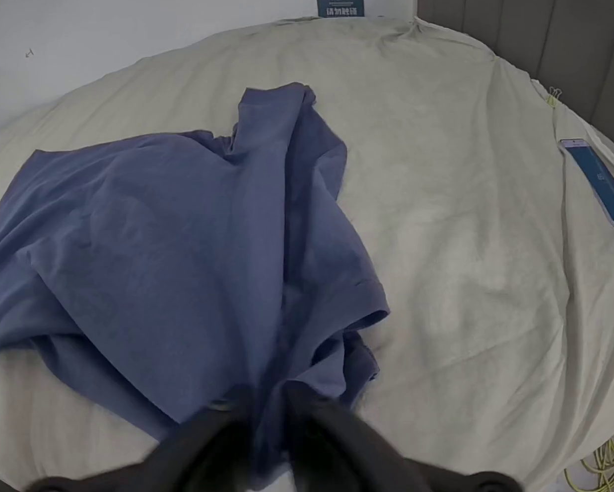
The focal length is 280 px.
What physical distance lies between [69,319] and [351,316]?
216 mm

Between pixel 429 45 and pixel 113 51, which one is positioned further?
pixel 113 51

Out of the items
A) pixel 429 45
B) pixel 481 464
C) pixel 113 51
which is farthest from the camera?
pixel 113 51

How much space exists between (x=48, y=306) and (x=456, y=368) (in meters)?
0.315

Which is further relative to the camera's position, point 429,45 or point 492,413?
point 429,45

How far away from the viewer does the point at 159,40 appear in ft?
2.584

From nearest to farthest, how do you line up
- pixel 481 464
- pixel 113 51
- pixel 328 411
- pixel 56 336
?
1. pixel 328 411
2. pixel 481 464
3. pixel 56 336
4. pixel 113 51

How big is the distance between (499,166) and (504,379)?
0.736 feet

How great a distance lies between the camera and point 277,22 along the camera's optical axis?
0.812 meters

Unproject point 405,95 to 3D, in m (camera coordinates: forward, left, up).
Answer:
(0.353, -0.143, 0.211)

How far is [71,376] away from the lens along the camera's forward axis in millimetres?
151

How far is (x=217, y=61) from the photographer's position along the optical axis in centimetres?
51.7

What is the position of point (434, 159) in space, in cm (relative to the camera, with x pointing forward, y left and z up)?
(26.6, -13.1, 8.8)

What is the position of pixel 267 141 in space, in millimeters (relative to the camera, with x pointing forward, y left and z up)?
(256, 36, 100)

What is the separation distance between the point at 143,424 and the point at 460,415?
0.203 m

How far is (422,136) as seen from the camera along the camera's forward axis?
0.289m

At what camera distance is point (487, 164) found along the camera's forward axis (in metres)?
0.261

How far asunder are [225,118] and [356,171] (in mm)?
198

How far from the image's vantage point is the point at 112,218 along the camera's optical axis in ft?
0.689

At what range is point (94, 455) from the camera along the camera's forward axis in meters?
0.124

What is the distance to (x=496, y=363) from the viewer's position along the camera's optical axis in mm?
151

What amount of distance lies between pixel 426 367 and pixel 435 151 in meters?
0.219

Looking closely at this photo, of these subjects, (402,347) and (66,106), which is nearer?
(402,347)
